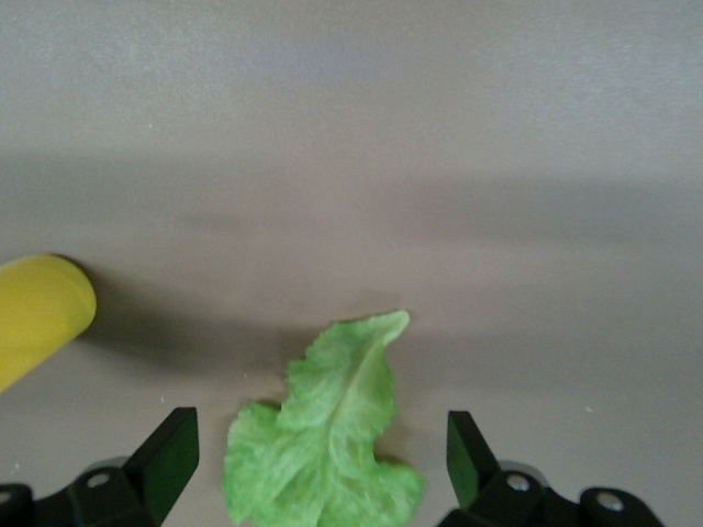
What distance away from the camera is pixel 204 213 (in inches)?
8.22

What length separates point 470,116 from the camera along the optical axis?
0.19 meters

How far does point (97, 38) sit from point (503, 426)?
0.938 ft

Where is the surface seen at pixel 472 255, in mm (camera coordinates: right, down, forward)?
(60, -5, 214)

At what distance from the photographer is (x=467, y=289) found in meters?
0.22

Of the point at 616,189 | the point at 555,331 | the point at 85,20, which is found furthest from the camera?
the point at 555,331

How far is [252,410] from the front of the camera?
23.9cm

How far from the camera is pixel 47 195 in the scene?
0.21 meters

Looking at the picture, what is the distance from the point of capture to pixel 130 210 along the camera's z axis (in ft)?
0.69

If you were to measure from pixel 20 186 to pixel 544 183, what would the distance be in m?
0.25

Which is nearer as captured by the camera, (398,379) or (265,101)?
(265,101)

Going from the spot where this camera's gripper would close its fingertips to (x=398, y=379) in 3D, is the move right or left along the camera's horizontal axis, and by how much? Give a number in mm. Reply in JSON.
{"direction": "right", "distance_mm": 35}

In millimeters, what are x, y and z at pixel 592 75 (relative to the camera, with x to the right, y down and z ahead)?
(106, -85, 187)

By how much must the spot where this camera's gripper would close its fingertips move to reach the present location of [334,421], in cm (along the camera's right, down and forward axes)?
(0.0, 2.5, 6.7)

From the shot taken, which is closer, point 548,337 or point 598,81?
point 598,81

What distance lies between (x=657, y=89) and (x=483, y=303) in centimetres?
12.5

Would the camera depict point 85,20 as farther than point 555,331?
No

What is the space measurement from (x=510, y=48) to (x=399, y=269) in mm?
112

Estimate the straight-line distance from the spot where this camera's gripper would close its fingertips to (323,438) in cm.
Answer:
8.5

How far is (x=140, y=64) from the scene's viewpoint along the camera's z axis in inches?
7.38

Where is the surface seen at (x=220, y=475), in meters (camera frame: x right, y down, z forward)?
(-0.084, 0.132, 0.264)

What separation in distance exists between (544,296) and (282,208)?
0.14 metres

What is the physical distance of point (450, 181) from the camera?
0.665ft

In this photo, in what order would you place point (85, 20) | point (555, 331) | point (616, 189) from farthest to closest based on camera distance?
point (555, 331) → point (616, 189) → point (85, 20)

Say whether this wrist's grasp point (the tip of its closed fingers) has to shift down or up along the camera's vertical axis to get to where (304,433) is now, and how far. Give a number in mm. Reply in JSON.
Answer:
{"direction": "down", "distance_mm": 34}

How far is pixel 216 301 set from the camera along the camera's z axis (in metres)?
0.22

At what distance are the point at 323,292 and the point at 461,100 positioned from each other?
0.374 feet
